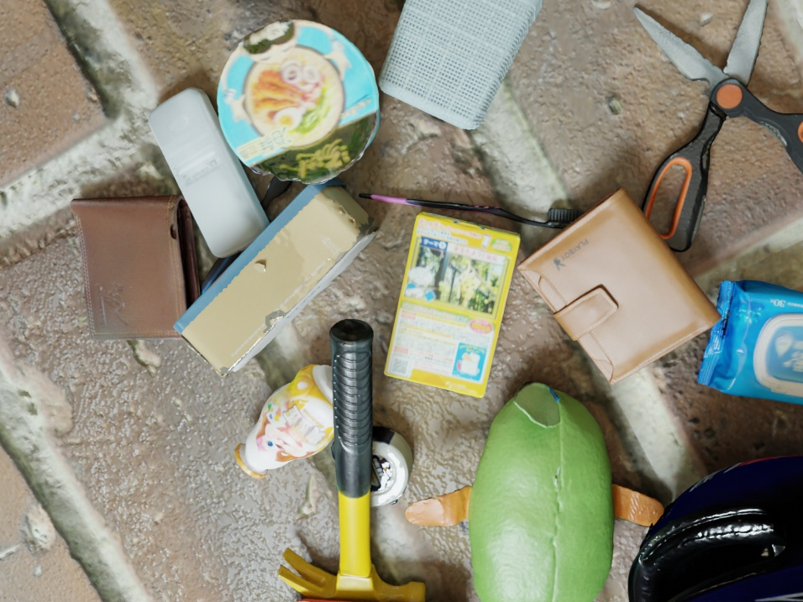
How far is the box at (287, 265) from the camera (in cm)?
61.7
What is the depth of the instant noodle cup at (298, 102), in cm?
57.7
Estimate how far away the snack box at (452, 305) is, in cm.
64.1
